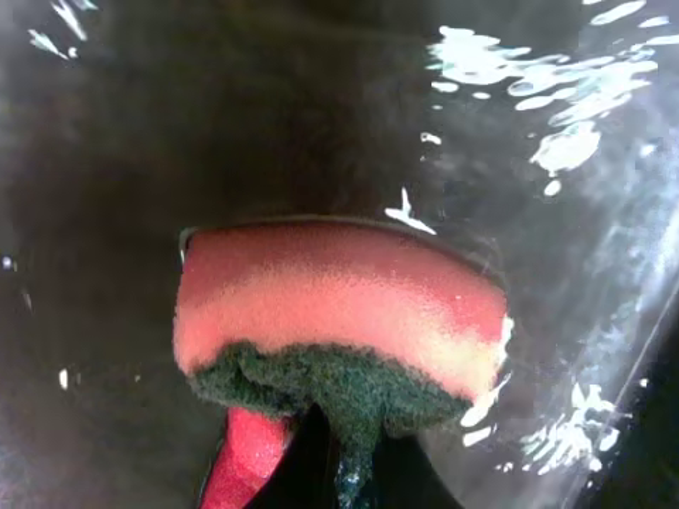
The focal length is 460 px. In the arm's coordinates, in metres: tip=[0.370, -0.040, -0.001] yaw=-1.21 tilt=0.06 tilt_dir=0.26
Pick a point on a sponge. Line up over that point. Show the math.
Sponge: pixel (338, 318)
Spot straight below the gripper: (349, 403)
Gap right in the picture ≈ -0.002 m
Gap up in the picture ≈ 0.029 m
Picture right, in the arm's axes = (cos(yaw), sin(yaw)) = (cos(-1.21), sin(-1.21)) = (0.353, -0.936)
Picture up, in the arm's axes = (-sin(yaw), cos(yaw)) = (0.936, 0.353)
Move = gap right × picture right + gap up × picture up = -0.002 × (0.353, -0.936) + 0.029 × (0.936, 0.353) = (0.026, 0.012) m
New position = tip + move = (0.370, -0.040) + (0.026, 0.012) = (0.396, -0.028) m
Distance to move = √(0.026² + 0.012²) = 0.029 m
Lined up to begin with (within 0.02 m)? 0.029 ≥ 0.02, so no
